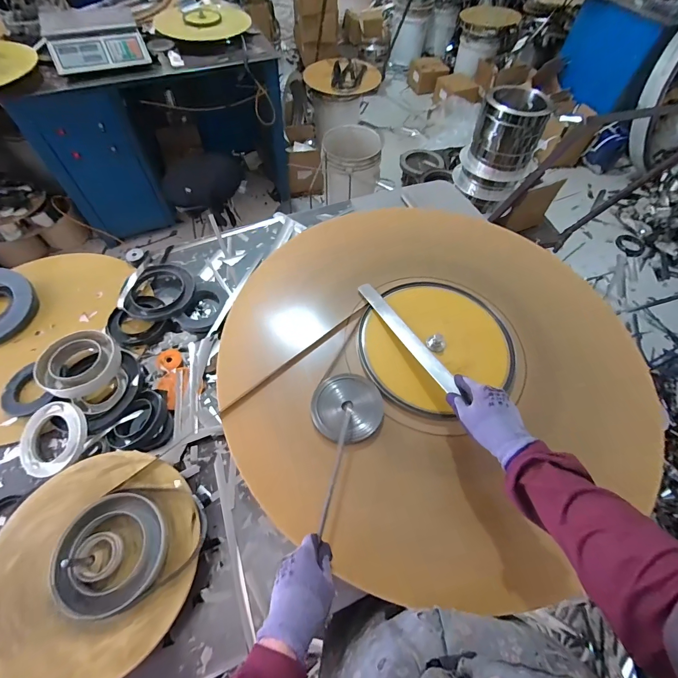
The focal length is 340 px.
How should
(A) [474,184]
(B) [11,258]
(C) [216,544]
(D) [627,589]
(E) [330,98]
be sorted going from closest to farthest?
(D) [627,589] < (C) [216,544] < (A) [474,184] < (B) [11,258] < (E) [330,98]

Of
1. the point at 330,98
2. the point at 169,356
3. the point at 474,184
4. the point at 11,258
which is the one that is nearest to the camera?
the point at 169,356

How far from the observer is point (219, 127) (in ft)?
7.303

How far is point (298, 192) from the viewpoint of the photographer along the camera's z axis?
2110 millimetres

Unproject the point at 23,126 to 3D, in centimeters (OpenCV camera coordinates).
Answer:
(-125.7, -84.6, 135.4)

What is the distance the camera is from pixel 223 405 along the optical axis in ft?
1.979

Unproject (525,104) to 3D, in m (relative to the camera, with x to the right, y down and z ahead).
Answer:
(0.722, -0.912, 1.319)

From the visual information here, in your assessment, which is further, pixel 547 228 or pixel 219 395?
pixel 547 228

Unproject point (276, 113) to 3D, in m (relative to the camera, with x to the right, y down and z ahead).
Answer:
(-0.303, -1.102, 1.663)

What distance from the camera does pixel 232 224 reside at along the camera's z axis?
154.7 cm

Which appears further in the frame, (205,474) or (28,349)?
(28,349)

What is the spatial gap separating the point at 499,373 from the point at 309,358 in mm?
357

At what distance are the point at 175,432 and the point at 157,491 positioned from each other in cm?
11.3

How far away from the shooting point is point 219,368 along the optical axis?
63.4cm

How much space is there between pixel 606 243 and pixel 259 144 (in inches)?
90.49

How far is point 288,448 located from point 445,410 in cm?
27.7

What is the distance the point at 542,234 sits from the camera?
1.774 metres

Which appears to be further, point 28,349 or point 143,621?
point 28,349

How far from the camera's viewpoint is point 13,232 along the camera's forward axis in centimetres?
165.7

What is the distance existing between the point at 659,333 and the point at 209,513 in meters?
2.232

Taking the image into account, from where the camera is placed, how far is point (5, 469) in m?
0.591

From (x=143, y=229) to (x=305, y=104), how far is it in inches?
52.01

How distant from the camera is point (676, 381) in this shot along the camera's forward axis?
1.593 meters
